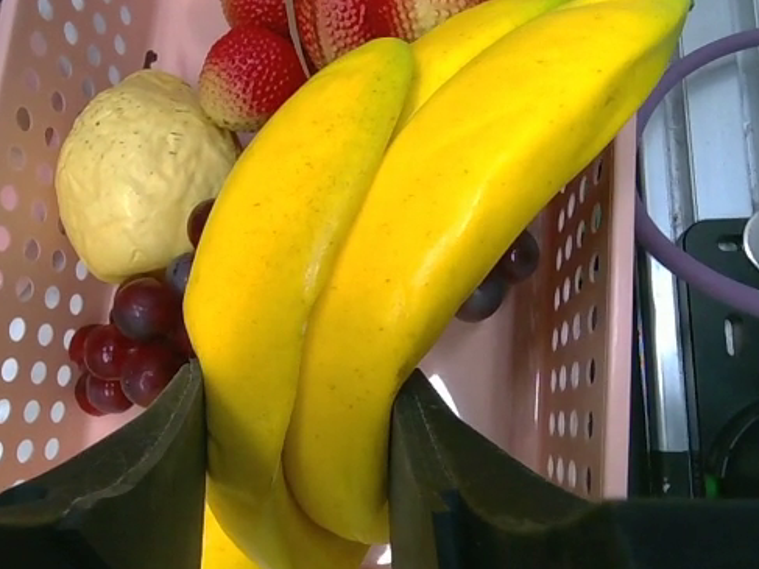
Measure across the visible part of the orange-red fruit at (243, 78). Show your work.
Real size: about 3.7 cm
Edges: (209, 115), (283, 37)
Size in the image = sqrt((283 - 209)^2 + (115 - 37)^2) = 108 px
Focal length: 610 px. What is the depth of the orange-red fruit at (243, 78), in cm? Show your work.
Depth = focal length * real size / size in the image = 610 * 3.7 / 108 = 20.9 cm
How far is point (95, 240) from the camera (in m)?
0.213
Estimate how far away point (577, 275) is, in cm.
19.2
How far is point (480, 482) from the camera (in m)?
0.079
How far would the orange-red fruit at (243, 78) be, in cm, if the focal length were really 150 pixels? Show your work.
Depth = focal length * real size / size in the image = 150 * 3.7 / 108 = 5.1 cm
